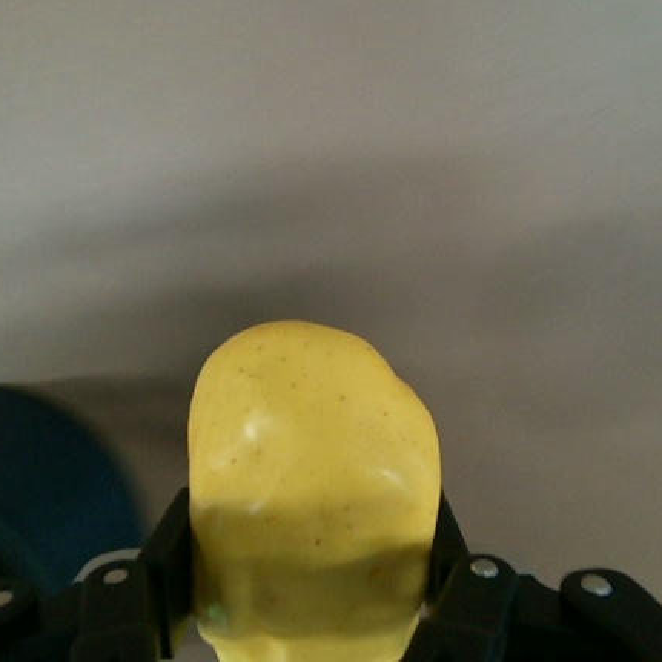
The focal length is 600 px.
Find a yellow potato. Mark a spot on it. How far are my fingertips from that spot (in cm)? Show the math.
Where the fingertips would meet: at (311, 512), depth ≈ 16.4 cm
Yellow potato: at (314, 447), depth ≈ 11.1 cm
Forward = object depth − fingertip depth = 11.1 − 16.4 = -5.3 cm
Right of the fingertips ≈ 0.4 cm
Down from the fingertips ≈ -3.1 cm
Total distance = √(forward² + right² + down²) = √((-5.3)² + 0.4² + (-3.1)²) = 6.2 cm
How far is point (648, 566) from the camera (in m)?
0.27
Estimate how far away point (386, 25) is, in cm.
23.2
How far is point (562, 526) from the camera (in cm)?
27.6
